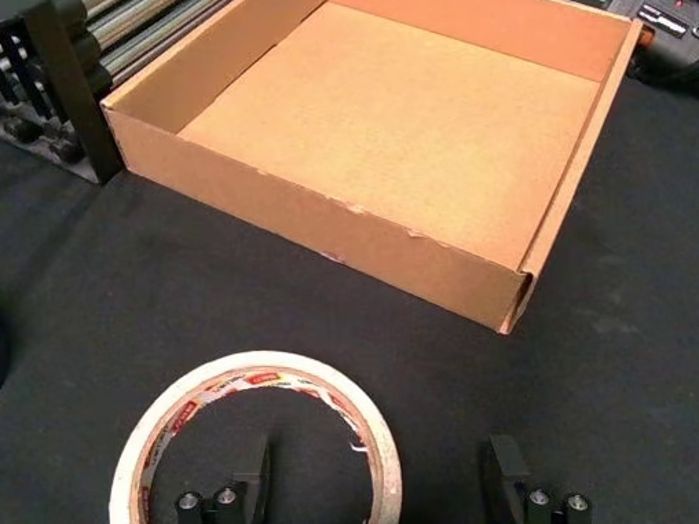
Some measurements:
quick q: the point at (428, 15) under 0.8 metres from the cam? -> Yes.
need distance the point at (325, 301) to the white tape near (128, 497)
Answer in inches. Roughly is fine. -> 4 inches.
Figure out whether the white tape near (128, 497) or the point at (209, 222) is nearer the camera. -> The white tape near (128, 497).
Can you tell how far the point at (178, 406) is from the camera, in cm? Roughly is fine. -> 19 centimetres.
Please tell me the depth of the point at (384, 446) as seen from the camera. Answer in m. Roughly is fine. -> 0.18 metres.
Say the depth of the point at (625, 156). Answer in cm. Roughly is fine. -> 28 centimetres.
